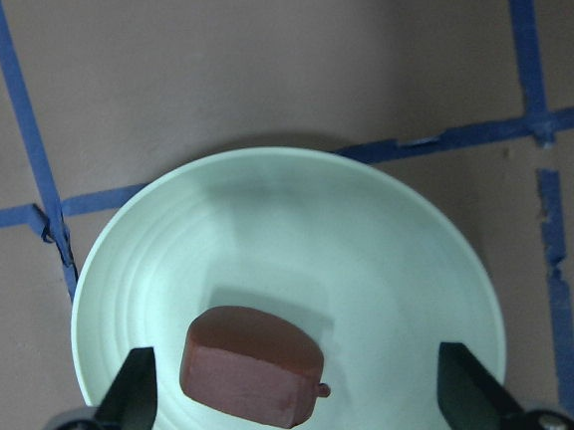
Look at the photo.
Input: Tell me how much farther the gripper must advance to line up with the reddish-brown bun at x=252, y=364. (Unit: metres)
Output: 0.027 metres
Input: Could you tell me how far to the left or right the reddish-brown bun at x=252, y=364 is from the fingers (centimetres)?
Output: Left: 1.5 centimetres
